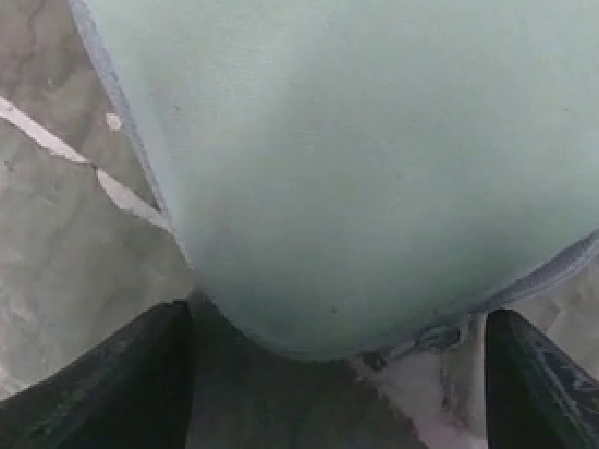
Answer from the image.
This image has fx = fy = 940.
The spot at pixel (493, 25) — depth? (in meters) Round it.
0.10 m
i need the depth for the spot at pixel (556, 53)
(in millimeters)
104 mm
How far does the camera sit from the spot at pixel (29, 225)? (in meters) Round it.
0.15 m
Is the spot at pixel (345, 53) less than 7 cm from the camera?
no
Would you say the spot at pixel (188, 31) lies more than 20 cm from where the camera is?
no
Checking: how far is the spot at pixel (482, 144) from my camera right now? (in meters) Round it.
0.11 m
